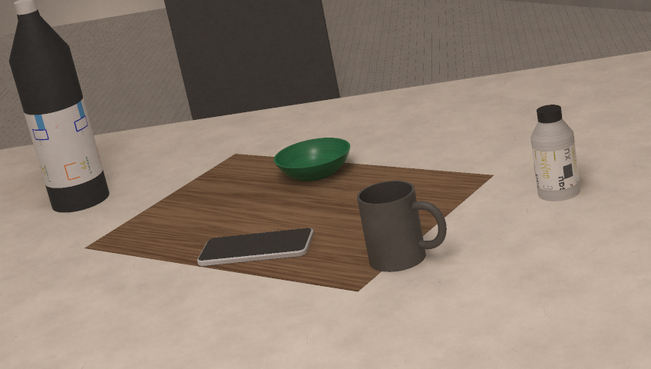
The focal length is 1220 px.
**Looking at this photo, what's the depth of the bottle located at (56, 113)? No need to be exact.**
It's about 1.7m away.

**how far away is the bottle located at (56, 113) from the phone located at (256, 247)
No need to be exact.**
Around 0.4m.

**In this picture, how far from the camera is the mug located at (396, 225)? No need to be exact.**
1.4m, roughly.

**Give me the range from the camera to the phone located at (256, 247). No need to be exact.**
Depth: 1.5m.

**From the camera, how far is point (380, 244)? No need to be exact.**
Looks like 1.4m.

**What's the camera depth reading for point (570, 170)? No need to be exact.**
That's 1.5m.

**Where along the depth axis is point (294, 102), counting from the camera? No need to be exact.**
Depth: 4.2m.

